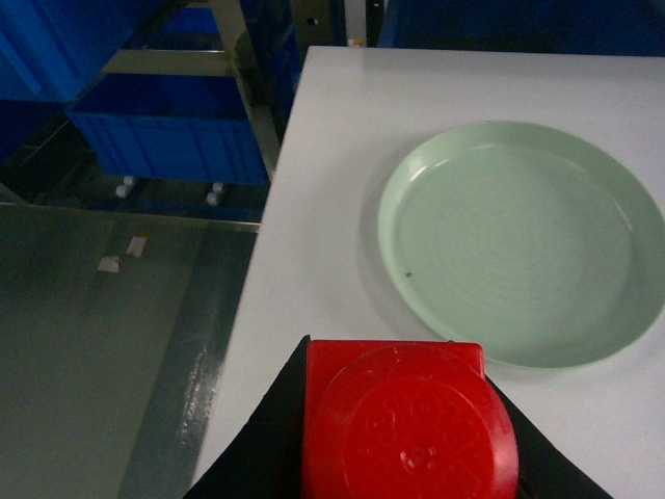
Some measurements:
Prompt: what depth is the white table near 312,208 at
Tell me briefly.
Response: Somewhere near 30.7 centimetres.

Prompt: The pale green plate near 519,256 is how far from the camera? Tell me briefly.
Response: It's roughly 27.6 centimetres from the lens.

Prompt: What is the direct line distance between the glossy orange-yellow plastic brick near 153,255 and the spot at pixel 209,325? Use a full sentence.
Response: I'd need a view that shows the glossy orange-yellow plastic brick, and this one doesn't.

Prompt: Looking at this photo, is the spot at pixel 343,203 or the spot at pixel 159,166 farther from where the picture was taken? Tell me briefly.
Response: The spot at pixel 159,166 is farther.

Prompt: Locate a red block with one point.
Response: 400,422

